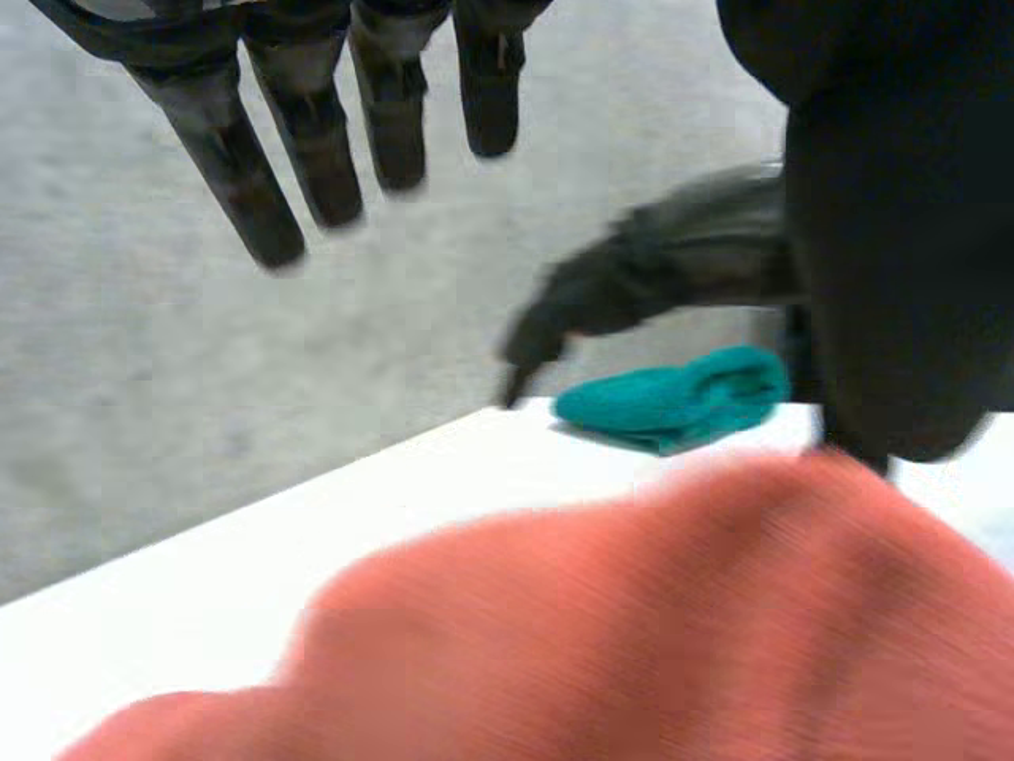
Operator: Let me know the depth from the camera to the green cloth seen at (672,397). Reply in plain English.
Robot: Estimated at 23.6 inches.
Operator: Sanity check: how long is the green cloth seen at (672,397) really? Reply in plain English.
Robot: Maybe 9.5 inches.
